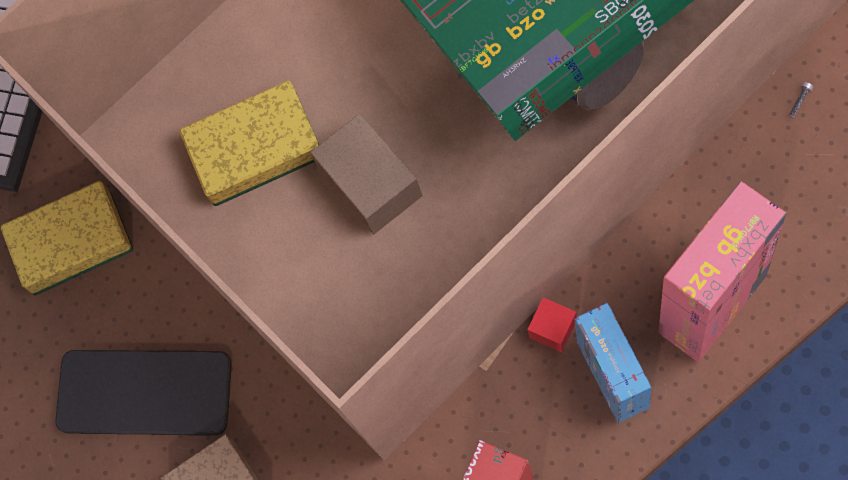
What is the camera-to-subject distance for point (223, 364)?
1.330 metres

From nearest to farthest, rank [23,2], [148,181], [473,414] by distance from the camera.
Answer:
[23,2]
[473,414]
[148,181]

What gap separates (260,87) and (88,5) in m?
0.185

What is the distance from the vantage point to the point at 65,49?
4.256 feet

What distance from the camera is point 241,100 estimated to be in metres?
1.403

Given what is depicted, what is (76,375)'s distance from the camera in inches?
52.82

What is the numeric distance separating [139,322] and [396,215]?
0.768 ft

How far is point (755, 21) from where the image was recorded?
1187 mm

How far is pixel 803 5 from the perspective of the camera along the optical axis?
126.4cm

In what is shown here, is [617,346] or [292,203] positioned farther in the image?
[292,203]

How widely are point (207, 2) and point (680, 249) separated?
0.462 meters

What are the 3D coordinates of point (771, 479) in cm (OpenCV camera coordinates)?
(43.0, 29.6, 199.7)

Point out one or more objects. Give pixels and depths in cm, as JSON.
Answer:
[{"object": "box", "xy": [719, 271], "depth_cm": 113.8}]

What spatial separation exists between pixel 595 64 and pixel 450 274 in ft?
0.739

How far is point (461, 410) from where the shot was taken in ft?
4.279

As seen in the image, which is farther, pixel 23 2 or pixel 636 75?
pixel 636 75

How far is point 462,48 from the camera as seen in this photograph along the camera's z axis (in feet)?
4.071

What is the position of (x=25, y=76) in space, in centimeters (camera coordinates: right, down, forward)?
(-31.6, -13.0, 128.2)
